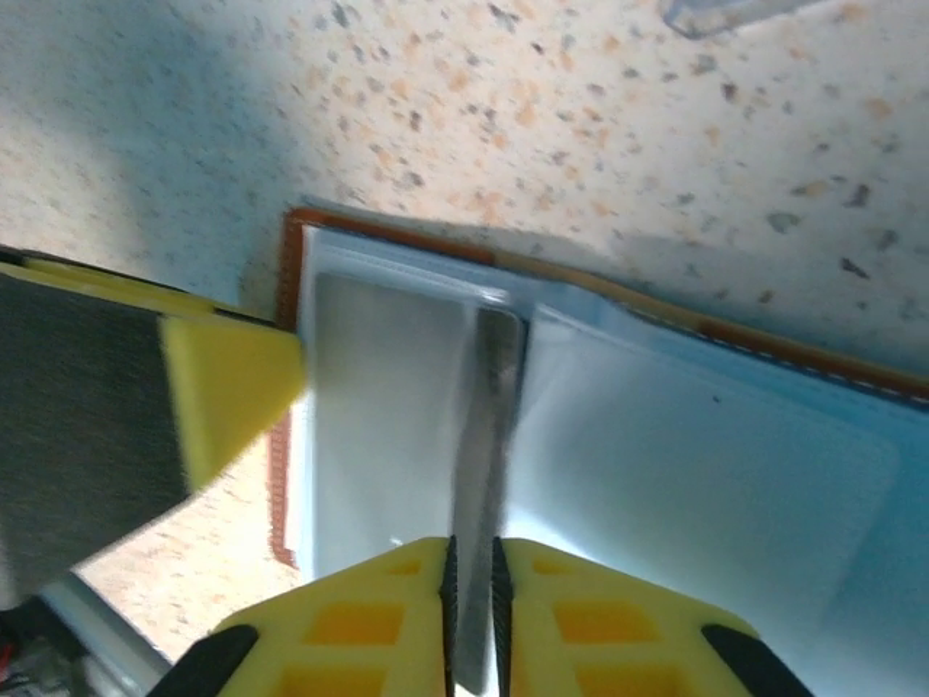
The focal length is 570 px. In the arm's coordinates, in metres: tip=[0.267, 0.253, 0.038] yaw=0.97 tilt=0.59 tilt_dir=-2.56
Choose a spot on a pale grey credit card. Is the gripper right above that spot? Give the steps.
Pale grey credit card: at (491, 421)
Spot straight below the gripper: (537, 503)
Error right in the image: about -0.012 m
Error up in the image: about 0.015 m
Image right, in the arm's axes = (cos(yaw), sin(yaw)) = (cos(0.97), sin(0.97)) = (0.565, 0.825)
Image up, in the arm's axes = (-sin(yaw), cos(yaw)) = (-0.825, 0.565)
Move = error right * image right + error up * image up = -0.012 * (0.565, 0.825) + 0.015 * (-0.825, 0.565) = (-0.019, -0.001) m
New position = tip + move = (0.267, 0.253) + (-0.019, -0.001) = (0.248, 0.252) m
Length of the move = sqrt((-0.019)^2 + (-0.001)^2) = 0.019 m
Lined up (within 0.02 m)? 0.019 < 0.02, so yes
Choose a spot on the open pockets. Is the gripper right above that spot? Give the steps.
Open pockets: at (697, 463)
Spot straight below the gripper: (537, 503)
Error right in the image: about 0.029 m
Error up in the image: about 0.016 m
Image right, in the arm's axes = (cos(yaw), sin(yaw)) = (cos(0.97), sin(0.97)) = (0.565, 0.825)
Image up, in the arm's axes = (-sin(yaw), cos(yaw)) = (-0.825, 0.565)
Move = error right * image right + error up * image up = 0.029 * (0.565, 0.825) + 0.016 * (-0.825, 0.565) = (0.003, 0.033) m
New position = tip + move = (0.267, 0.253) + (0.003, 0.033) = (0.270, 0.286) m
Length of the move = sqrt(0.003^2 + 0.033^2) = 0.033 m
Lined up (within 0.02 m)? 0.033 >= 0.02, so no
